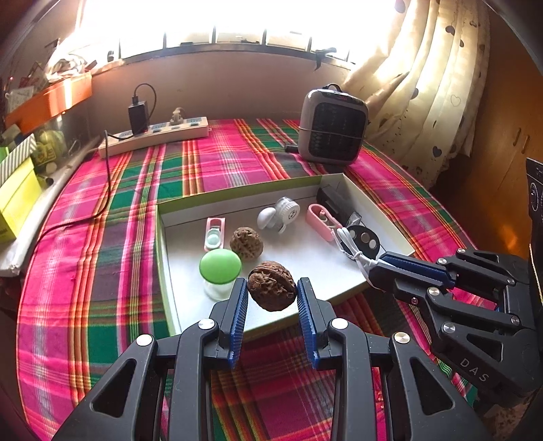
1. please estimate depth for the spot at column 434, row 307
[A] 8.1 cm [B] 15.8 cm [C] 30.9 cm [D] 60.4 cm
A
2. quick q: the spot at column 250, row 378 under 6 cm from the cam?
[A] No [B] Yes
A
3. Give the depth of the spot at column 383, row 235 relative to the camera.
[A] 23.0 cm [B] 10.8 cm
A
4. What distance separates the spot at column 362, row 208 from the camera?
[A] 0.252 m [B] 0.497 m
A
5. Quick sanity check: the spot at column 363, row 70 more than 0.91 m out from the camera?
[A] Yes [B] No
B
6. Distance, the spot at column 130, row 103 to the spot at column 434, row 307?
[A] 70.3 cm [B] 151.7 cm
A
